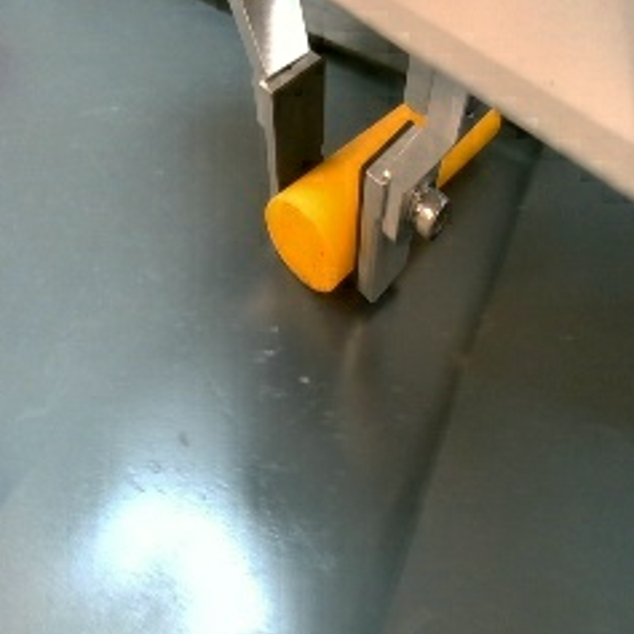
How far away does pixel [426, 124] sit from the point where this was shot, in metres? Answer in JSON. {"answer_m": 0.109}
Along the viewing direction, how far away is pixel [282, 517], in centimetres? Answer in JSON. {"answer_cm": 10.9}
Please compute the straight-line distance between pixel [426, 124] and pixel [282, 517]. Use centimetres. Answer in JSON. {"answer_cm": 8.6}
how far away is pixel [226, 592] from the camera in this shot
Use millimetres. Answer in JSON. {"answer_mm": 100}
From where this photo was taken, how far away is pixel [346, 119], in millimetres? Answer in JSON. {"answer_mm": 195}
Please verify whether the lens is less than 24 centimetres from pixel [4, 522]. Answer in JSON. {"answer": true}
